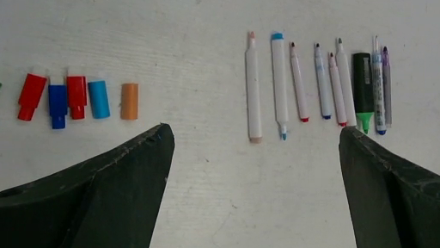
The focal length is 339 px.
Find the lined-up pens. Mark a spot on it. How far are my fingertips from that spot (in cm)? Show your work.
Where the fingertips would meet: pixel (254, 134), depth ≈ 14.9 cm
Lined-up pens: pixel (279, 84), depth ≈ 35.5 cm
Ahead = object depth - fingertip depth = 35.5 - 14.9 = 20.6 cm
Right of the fingertips ≈ 1.9 cm
Down from the fingertips ≈ -2.9 cm
Distance = √(ahead² + right² + down²) = √(20.6² + 1.9² + (-2.9)²) = 20.9 cm
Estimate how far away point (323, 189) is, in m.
0.40
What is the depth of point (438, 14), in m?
0.51
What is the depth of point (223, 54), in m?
0.33
